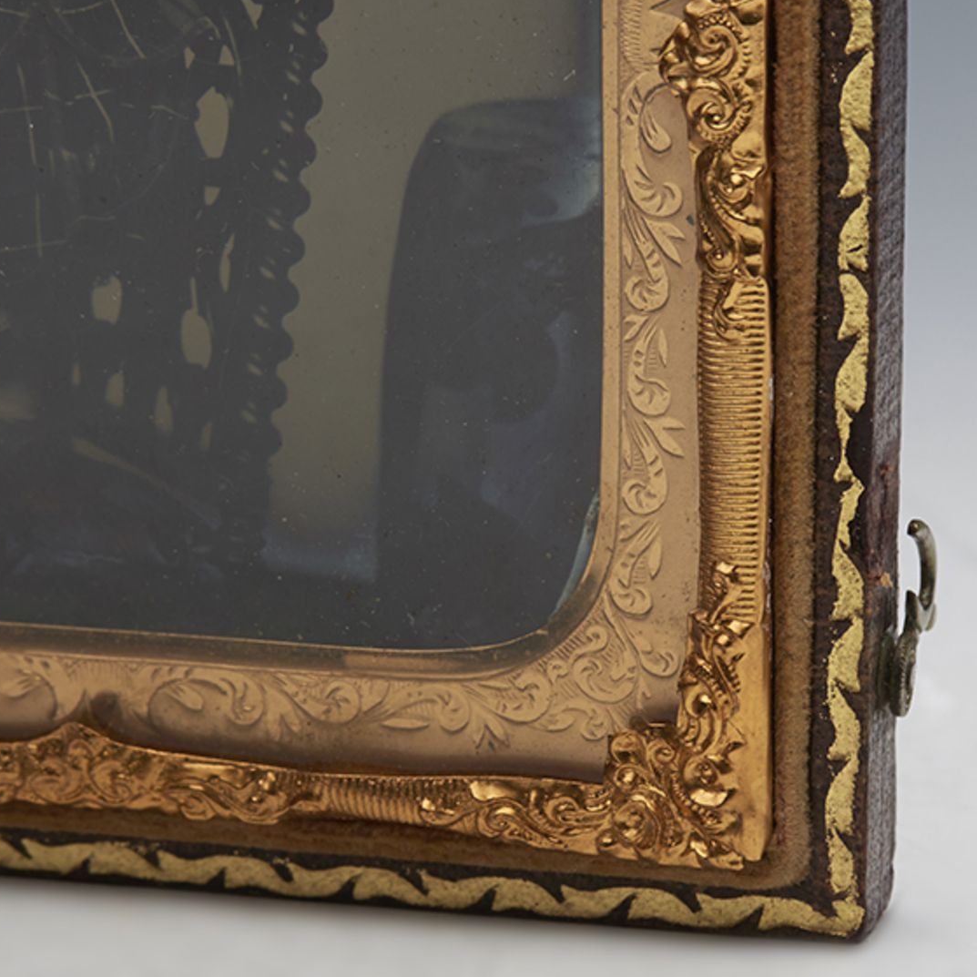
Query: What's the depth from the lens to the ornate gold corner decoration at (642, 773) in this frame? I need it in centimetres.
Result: 18.9 cm
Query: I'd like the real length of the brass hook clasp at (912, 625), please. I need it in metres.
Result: 0.011 m
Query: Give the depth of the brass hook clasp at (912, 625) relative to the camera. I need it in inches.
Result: 7.3 in
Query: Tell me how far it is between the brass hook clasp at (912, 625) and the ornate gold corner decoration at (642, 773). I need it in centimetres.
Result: 1.8 cm
